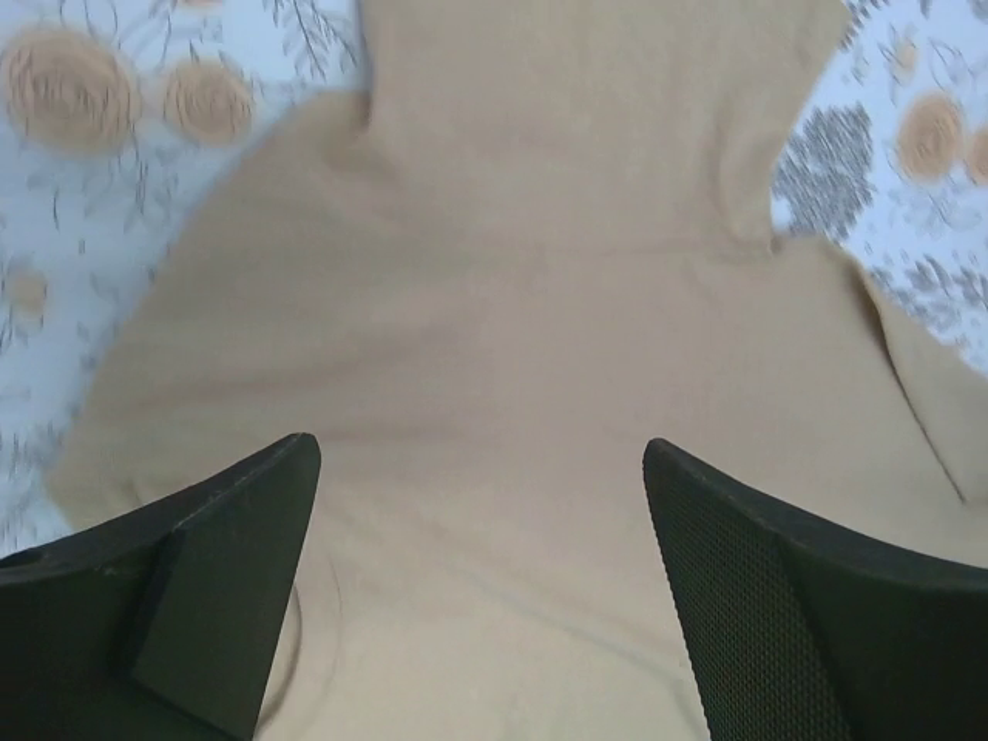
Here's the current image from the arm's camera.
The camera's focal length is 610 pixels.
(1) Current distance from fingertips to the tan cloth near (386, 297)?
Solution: From the fingertips, the distance to the tan cloth near (386, 297) comes to 10.6 centimetres.
